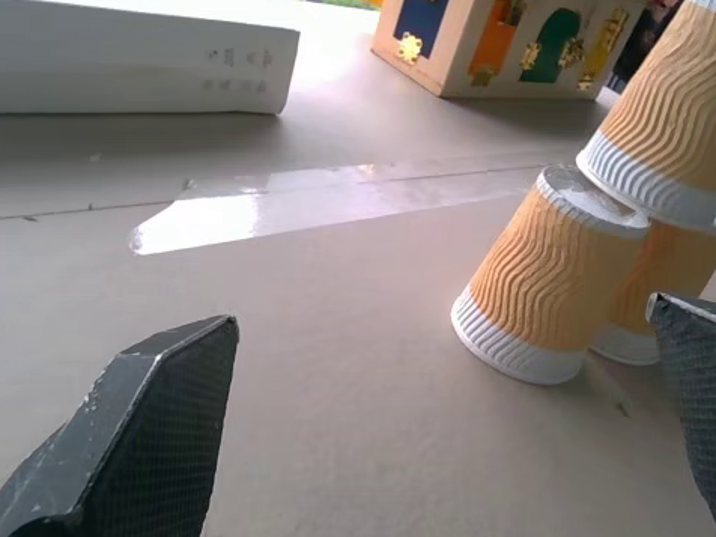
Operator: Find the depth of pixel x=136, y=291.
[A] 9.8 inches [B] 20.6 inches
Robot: [A]
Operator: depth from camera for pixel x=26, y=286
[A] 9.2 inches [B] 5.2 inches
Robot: [A]
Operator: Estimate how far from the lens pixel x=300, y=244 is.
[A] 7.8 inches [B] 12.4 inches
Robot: [B]
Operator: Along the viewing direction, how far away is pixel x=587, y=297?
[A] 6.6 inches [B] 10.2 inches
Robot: [B]
